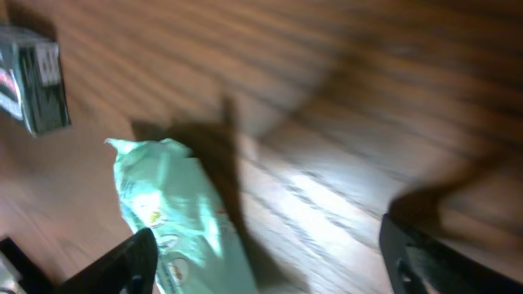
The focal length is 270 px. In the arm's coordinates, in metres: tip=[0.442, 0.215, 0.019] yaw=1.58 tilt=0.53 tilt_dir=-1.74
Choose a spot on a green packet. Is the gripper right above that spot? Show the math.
Green packet: pixel (167, 194)
Going straight down, the gripper lands at: (291, 205)
Error right in the picture ≈ -0.052 m
Error up in the picture ≈ 0.001 m
Picture right, in the arm's axes = (cos(yaw), sin(yaw)) = (cos(1.58), sin(1.58)) = (-0.009, 1.000)
Picture up, in the arm's axes = (-sin(yaw), cos(yaw)) = (-1.000, -0.009)
Move = error right * picture right + error up * picture up = -0.052 * (-0.009, 1.000) + 0.001 * (-1.000, -0.009) = (-0.001, -0.052) m
Goal = tip + move = (0.442, 0.215) + (-0.001, -0.052) = (0.441, 0.163) m
Distance to move = sqrt((-0.001)^2 + (-0.052)^2) = 0.052 m
Lined up (within 0.02 m)? 0.052 >= 0.02, so no
